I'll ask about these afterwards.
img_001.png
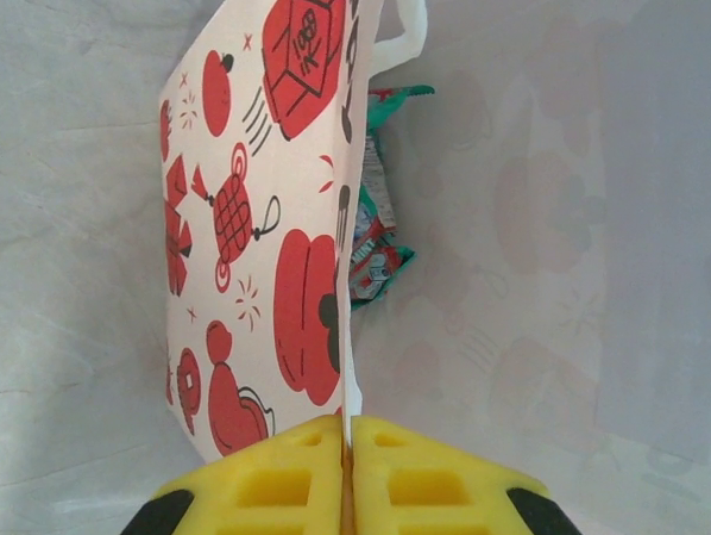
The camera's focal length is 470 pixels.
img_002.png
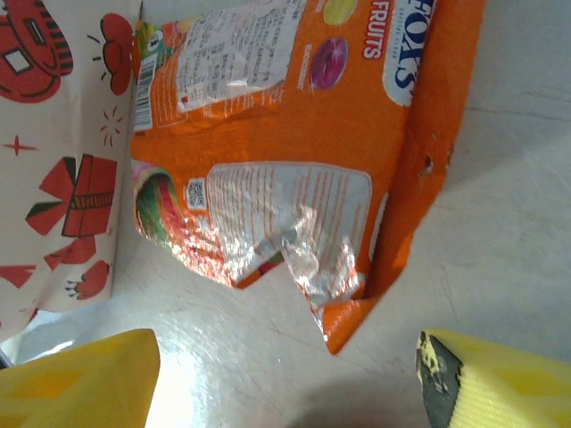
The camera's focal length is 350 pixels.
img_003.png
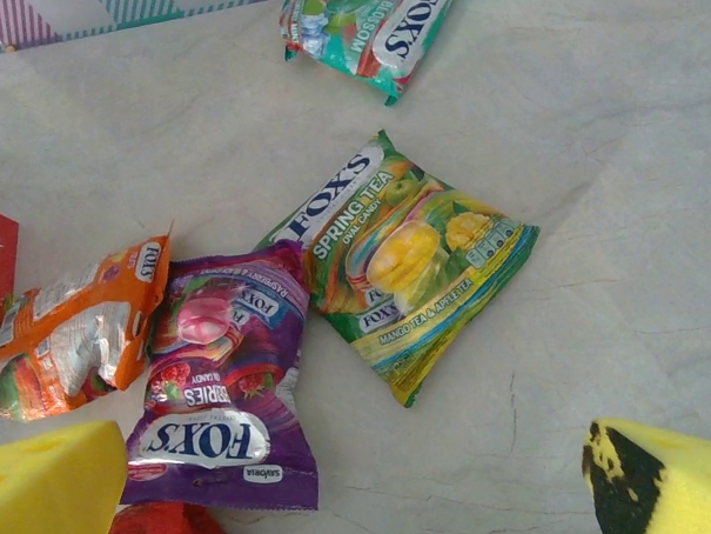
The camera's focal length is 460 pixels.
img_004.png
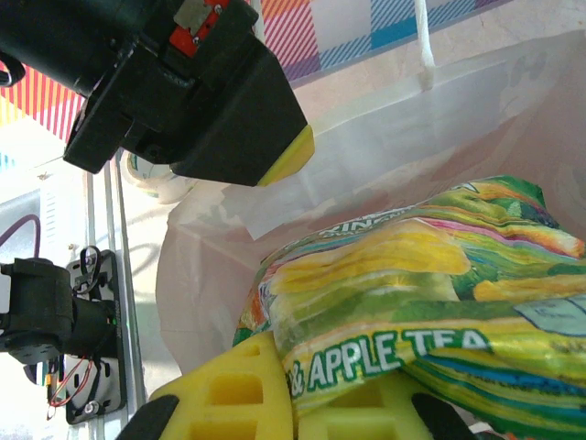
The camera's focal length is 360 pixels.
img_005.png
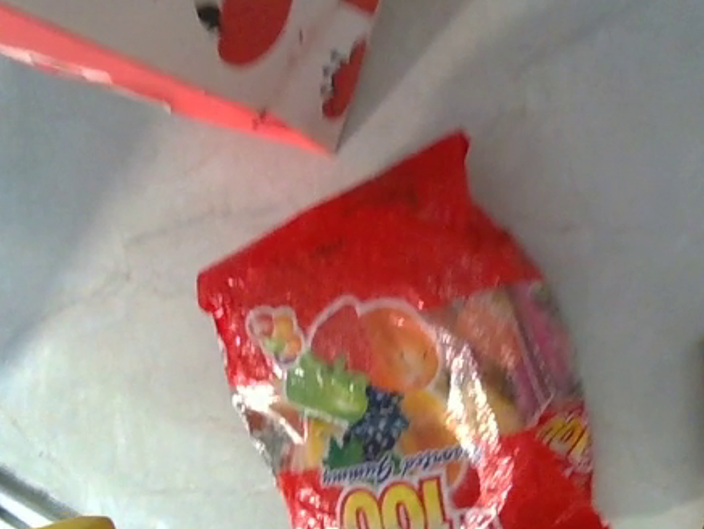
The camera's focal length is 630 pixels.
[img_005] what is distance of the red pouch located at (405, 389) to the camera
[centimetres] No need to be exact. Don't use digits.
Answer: twenty-three centimetres
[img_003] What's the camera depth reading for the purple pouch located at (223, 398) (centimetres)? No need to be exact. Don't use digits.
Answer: twenty-seven centimetres
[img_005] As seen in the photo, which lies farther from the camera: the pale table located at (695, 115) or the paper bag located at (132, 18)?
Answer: the pale table
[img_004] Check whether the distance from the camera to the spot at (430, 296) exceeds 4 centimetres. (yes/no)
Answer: yes
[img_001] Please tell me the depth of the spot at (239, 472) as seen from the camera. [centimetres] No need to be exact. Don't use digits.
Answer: seven centimetres
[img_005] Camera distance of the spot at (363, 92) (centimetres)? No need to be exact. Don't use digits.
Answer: thirty-one centimetres
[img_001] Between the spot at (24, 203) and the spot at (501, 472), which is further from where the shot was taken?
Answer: the spot at (24, 203)
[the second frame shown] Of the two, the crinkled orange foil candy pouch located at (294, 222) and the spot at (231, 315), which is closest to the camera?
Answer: the crinkled orange foil candy pouch located at (294, 222)
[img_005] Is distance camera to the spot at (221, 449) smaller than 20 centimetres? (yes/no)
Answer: no
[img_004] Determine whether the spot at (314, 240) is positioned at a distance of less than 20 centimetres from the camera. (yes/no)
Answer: yes
